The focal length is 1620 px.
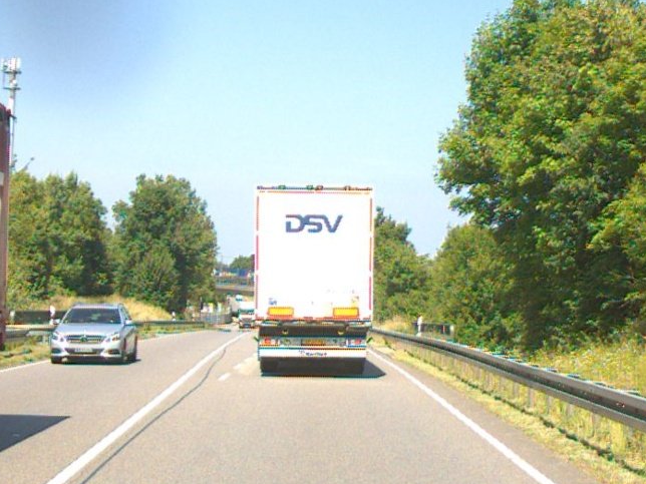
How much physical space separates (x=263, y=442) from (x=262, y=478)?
142 inches

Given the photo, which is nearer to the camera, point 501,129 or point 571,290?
point 571,290

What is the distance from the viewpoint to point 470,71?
52.8 meters

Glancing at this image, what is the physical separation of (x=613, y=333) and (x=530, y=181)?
5.18 meters

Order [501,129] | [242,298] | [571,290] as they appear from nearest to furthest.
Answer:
[242,298], [571,290], [501,129]

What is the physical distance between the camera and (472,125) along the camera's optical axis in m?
52.0

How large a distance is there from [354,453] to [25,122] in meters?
6.45

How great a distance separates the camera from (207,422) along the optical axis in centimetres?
2105

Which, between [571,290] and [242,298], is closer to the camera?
[242,298]

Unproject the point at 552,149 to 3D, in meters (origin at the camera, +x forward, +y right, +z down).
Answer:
(45.26, 6.42, -2.46)

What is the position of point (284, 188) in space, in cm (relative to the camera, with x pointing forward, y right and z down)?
(3428, -82, -107)

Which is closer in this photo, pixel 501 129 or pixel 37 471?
pixel 37 471

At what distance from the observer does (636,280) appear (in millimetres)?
41916

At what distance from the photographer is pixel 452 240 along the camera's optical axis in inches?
3041

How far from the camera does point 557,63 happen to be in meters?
46.0

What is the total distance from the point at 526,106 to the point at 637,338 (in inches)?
372

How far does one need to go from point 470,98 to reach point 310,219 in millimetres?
19939

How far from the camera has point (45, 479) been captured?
45.8ft

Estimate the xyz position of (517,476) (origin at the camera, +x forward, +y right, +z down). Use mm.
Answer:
(15010, 1813, 2083)

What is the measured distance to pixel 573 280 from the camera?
45504mm

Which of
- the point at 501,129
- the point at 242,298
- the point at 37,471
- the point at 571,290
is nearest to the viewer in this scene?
the point at 37,471

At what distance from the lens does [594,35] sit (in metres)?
45.3

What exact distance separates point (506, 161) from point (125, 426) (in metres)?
27.7
